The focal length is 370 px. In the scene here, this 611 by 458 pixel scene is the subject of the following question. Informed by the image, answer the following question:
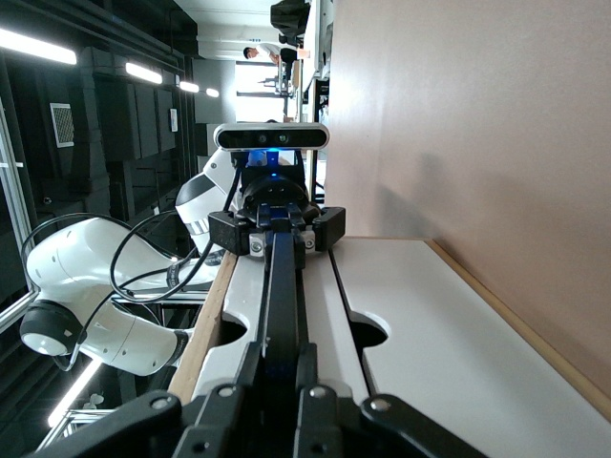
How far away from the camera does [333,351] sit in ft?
0.63

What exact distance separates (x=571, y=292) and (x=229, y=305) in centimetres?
21.1

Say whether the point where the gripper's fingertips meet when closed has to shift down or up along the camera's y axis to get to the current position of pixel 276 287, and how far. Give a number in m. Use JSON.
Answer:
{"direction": "up", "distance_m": 0.031}

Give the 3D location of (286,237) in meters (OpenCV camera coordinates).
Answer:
(-0.015, 0.005, 0.259)

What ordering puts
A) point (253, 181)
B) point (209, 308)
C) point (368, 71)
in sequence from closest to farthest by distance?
point (209, 308) < point (253, 181) < point (368, 71)

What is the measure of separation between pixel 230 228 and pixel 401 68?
395 millimetres

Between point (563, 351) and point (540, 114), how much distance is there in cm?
15.8

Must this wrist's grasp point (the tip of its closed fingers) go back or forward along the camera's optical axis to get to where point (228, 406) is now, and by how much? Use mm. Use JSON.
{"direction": "back", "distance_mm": 54}

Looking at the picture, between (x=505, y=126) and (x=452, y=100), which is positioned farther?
(x=452, y=100)

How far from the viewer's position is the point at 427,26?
450 mm

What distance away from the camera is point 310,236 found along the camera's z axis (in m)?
0.30

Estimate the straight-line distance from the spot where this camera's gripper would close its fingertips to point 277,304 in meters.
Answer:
0.03

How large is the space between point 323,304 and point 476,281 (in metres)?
0.17

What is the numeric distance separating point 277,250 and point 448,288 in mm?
142

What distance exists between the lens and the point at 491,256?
31.0 cm

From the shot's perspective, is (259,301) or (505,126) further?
(505,126)

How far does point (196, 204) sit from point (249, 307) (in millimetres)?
282

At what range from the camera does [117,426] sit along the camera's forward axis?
10.0 cm

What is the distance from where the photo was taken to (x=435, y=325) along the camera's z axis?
233mm

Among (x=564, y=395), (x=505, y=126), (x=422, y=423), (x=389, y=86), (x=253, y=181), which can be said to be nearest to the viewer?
(x=422, y=423)

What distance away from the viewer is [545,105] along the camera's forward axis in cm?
24.8

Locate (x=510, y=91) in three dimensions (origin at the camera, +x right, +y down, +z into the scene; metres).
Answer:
(0.158, -0.109, 0.286)

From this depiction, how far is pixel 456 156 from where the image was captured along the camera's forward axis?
0.37 m

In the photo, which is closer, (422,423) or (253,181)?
(422,423)

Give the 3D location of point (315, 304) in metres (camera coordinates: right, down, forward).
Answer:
(0.005, 0.047, 0.235)

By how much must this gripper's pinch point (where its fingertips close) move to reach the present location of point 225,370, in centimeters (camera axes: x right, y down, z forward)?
(-2.7, 0.4, 0.3)

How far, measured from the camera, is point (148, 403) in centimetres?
10.9
